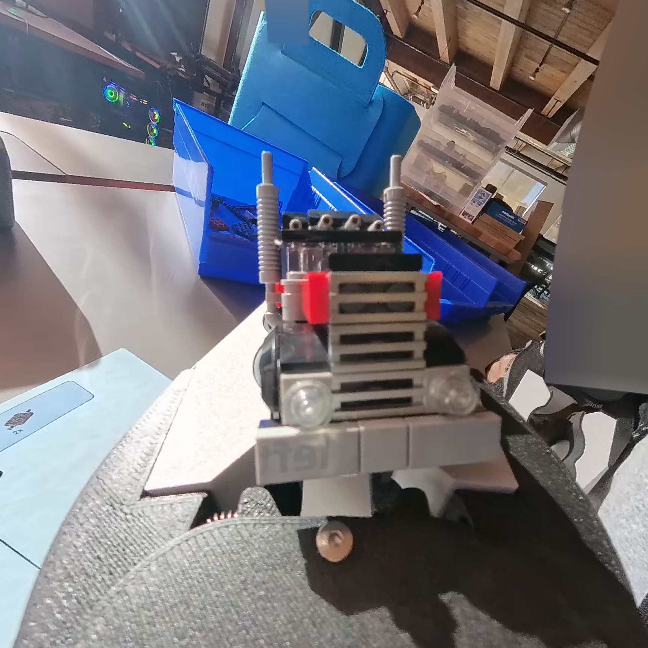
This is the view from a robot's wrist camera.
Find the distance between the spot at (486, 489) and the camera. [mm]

59 millimeters

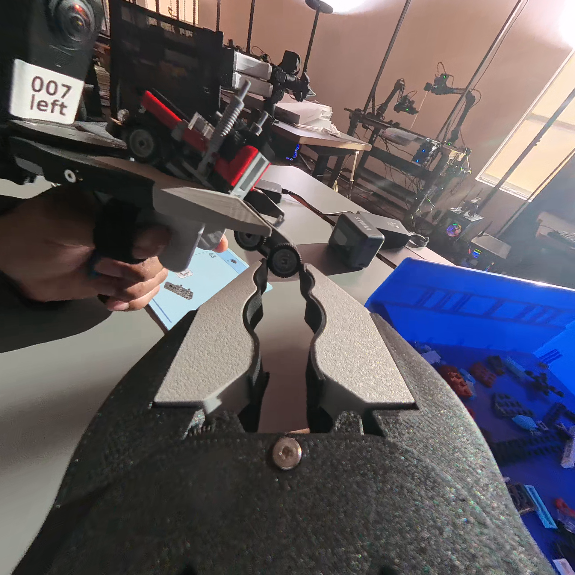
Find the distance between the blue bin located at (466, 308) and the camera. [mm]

265 millimeters

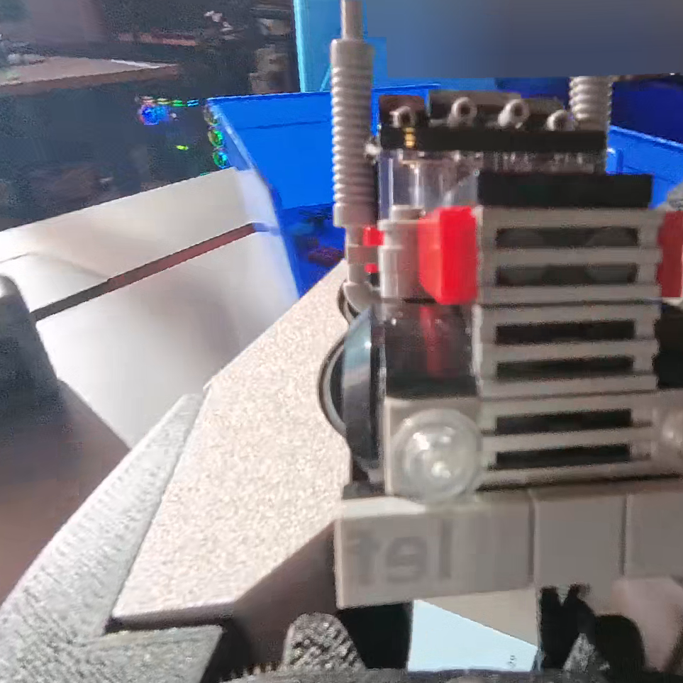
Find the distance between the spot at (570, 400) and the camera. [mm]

55 millimeters

